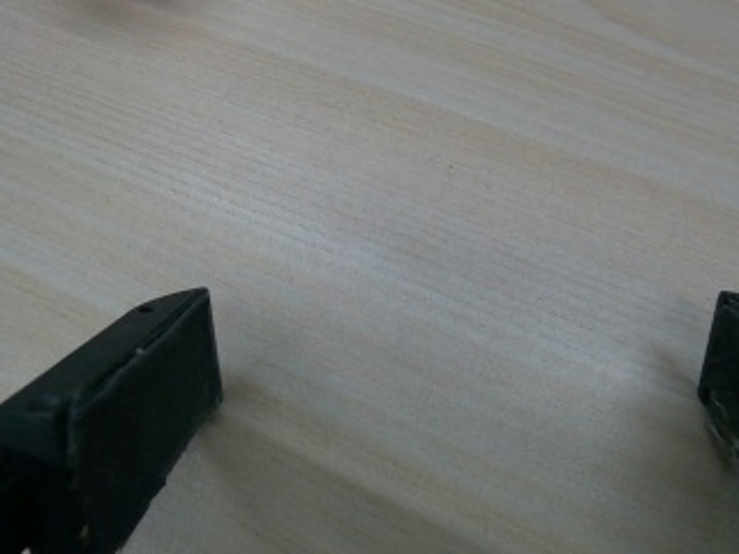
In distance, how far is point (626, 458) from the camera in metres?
0.09

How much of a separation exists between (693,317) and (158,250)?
0.382ft

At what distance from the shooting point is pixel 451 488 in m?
0.09

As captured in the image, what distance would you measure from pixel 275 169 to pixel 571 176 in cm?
7.1

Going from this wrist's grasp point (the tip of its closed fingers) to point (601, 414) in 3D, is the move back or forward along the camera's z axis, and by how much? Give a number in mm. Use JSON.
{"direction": "back", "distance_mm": 19}

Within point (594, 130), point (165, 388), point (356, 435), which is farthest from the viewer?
point (594, 130)

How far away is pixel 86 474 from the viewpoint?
58 millimetres

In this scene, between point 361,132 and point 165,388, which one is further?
point 361,132

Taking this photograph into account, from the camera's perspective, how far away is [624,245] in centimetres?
10.7

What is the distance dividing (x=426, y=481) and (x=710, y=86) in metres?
0.12

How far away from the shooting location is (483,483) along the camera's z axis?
8.9 centimetres

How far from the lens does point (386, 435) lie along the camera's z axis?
0.09 m

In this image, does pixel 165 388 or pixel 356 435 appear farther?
pixel 356 435

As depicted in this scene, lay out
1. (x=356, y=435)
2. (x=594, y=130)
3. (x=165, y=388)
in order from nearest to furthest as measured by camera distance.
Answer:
(x=165, y=388), (x=356, y=435), (x=594, y=130)

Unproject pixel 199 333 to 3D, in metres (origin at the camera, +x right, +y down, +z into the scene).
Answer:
(-0.026, 0.009, 0.081)

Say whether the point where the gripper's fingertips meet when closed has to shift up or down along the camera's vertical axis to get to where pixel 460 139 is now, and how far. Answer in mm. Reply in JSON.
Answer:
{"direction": "up", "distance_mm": 41}

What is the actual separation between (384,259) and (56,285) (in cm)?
7.1

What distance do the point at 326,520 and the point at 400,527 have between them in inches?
0.51

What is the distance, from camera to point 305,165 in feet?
0.41

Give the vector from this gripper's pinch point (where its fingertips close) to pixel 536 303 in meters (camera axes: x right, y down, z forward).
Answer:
(0.016, -0.001, -0.008)

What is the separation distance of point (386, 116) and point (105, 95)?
0.247ft

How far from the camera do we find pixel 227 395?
10.0cm

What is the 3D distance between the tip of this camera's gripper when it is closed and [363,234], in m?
0.03

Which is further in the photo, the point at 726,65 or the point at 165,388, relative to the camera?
the point at 726,65

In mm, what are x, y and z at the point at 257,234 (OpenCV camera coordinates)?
(-25, -10, 116)

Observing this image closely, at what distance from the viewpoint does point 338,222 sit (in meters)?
0.12

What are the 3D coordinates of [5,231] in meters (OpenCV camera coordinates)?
(-0.082, -0.010, 0.122)
